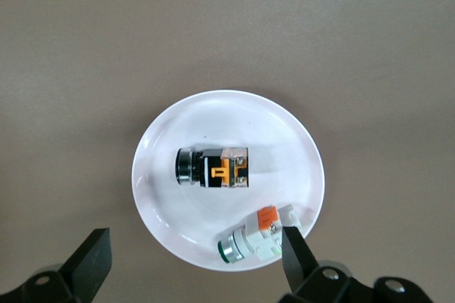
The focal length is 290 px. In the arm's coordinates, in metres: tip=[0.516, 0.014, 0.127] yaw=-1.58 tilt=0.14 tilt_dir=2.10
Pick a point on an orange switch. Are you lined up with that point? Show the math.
Orange switch: pixel (214, 171)
Spot straight below the gripper: (215, 173)
Error right in the picture ≈ 0.000 m
Error up in the picture ≈ 0.001 m
Picture right, in the arm's axes = (cos(yaw), sin(yaw)) = (cos(-1.58), sin(-1.58)) = (-0.009, -1.000)
Picture up, in the arm's axes = (-sin(yaw), cos(yaw)) = (1.000, -0.009)
Move = error right × picture right + error up × picture up = 0.000 × (-0.009, -1.000) + 0.001 × (1.000, -0.009) = (0.001, 0.000) m
Target = tip + move = (0.516, 0.014) + (0.001, 0.000) = (0.517, 0.014) m
Distance to move = √(0.001² + 0.000²) = 0.001 m
Lined up (within 0.02 m)? 0.001 < 0.02, so yes
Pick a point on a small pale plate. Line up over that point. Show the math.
Small pale plate: pixel (159, 204)
Spot straight below the gripper: (215, 173)
Error right in the picture ≈ -0.062 m
Error up in the picture ≈ -0.047 m
Picture right, in the arm's axes = (cos(yaw), sin(yaw)) = (cos(-1.58), sin(-1.58)) = (-0.009, -1.000)
Picture up, in the arm's axes = (-sin(yaw), cos(yaw)) = (1.000, -0.009)
Move = error right × picture right + error up × picture up = -0.062 × (-0.009, -1.000) + (-0.047) × (1.000, -0.009) = (-0.046, 0.062) m
Target = tip + move = (0.516, 0.014) + (-0.046, 0.062) = (0.470, 0.076) m
Distance to move = √((-0.046)² + 0.062²) = 0.077 m
Already lined up (within 0.02 m)? 0.077 ≥ 0.02, so no
